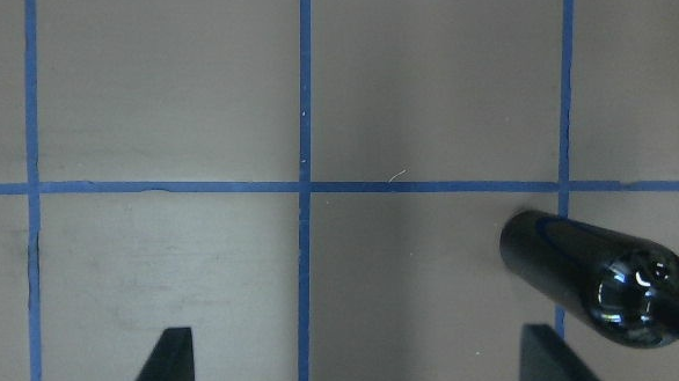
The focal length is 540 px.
Does the bottle located at (x=615, y=279) lie closer than 0.4 metres to the tips of the claw?
yep
